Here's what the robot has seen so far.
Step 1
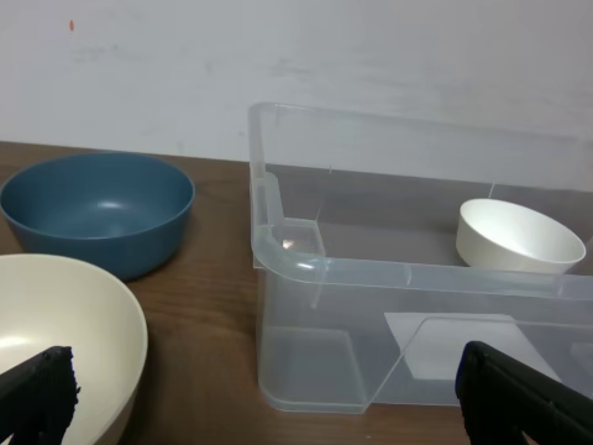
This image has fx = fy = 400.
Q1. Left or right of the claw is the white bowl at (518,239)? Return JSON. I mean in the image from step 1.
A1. {"estimate": "right"}

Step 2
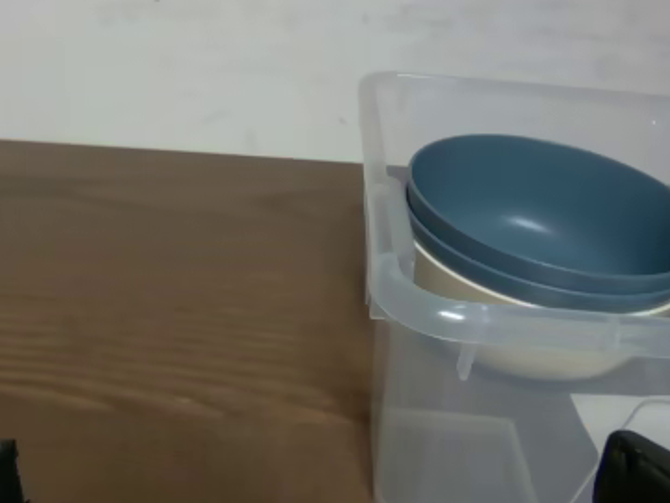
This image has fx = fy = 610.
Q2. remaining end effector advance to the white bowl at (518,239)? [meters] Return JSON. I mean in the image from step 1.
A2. {"estimate_m": 0.298}

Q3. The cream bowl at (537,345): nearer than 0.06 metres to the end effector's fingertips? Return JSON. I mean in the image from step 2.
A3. {"estimate": false}

